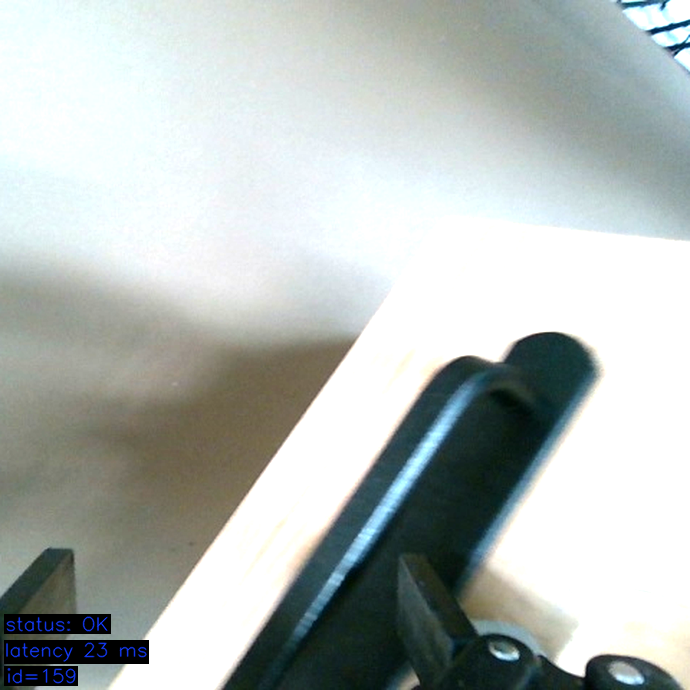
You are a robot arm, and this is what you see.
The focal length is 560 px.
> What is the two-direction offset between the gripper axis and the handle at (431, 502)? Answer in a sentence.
The sideways and vertical offset from the gripper's axis to the handle at (431, 502) is 0.056 m right and 0.011 m up.
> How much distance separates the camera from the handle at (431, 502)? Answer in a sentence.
The camera sees the handle at (431, 502) at a depth of 0.158 m.
